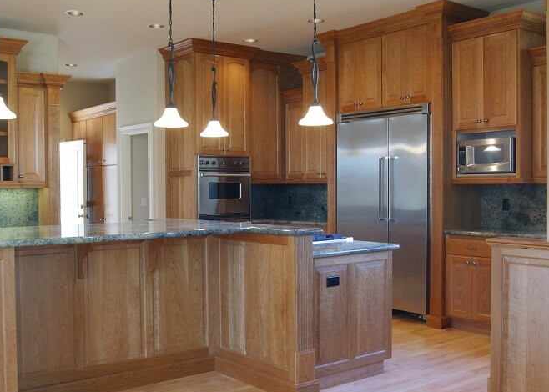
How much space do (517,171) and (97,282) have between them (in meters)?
3.36

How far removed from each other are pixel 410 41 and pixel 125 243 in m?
3.28

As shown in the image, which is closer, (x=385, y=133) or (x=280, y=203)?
(x=385, y=133)

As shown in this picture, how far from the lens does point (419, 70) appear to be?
18.3 ft

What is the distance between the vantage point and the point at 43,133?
5.78 meters

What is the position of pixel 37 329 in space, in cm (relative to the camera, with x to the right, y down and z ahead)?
(-134, 75, 349)

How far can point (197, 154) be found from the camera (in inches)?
255

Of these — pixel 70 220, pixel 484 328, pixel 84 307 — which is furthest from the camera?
pixel 70 220

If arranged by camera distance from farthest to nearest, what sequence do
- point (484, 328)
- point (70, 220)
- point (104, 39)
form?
point (70, 220), point (104, 39), point (484, 328)

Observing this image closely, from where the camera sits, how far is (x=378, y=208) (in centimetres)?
583

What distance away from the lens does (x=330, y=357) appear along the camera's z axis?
387cm

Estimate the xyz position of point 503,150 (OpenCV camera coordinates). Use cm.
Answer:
(185, -37, 511)

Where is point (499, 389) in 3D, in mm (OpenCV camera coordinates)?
(1111, 955, 3134)

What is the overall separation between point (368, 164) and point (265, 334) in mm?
2587

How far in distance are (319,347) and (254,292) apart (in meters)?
0.52

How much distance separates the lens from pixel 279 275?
369 centimetres

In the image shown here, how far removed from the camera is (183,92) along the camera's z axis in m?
6.62

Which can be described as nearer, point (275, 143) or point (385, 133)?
point (385, 133)

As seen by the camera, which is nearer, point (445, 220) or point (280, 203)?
point (445, 220)

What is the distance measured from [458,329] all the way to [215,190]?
2.76 metres

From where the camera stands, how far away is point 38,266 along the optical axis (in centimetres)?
350

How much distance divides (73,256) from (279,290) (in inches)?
48.3

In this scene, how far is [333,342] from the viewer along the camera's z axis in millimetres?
3873
